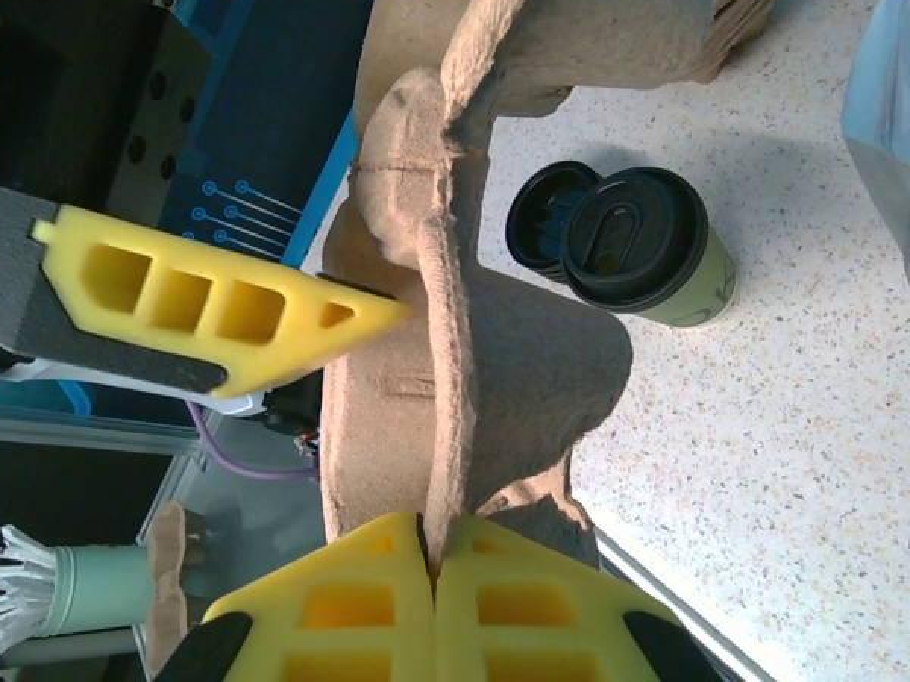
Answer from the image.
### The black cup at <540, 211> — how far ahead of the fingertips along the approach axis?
41.1 cm

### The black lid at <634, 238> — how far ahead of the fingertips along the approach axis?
25.4 cm

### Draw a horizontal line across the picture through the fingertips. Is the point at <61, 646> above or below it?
Below

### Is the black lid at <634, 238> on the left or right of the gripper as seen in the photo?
Right

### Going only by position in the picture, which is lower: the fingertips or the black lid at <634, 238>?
The fingertips

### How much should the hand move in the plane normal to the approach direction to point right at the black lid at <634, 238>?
Right by 11.5 cm, then down by 3.2 cm

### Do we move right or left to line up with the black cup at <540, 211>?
Right

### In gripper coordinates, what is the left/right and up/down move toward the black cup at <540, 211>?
Right by 9.0 cm, then down by 6.0 cm

